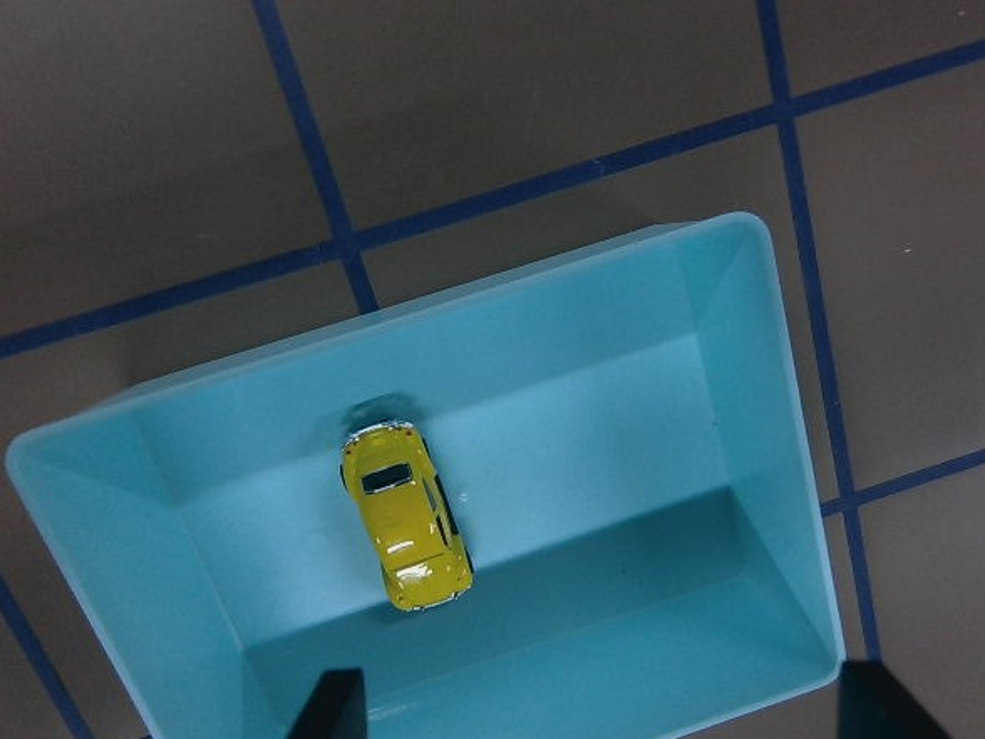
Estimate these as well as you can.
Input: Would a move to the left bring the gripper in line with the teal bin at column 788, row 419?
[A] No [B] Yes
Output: A
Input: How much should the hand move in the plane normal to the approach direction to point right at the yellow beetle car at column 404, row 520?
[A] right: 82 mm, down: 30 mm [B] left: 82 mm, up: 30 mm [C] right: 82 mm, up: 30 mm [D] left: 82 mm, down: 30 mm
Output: D
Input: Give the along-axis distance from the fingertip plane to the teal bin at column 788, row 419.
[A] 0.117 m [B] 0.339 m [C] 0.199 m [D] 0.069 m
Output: C
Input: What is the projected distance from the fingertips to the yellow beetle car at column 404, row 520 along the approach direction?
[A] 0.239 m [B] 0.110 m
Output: A
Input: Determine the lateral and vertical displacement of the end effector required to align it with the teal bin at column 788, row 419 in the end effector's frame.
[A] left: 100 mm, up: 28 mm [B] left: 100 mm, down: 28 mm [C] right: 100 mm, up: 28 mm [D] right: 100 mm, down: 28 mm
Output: C
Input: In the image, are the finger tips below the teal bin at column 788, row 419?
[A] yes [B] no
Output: A
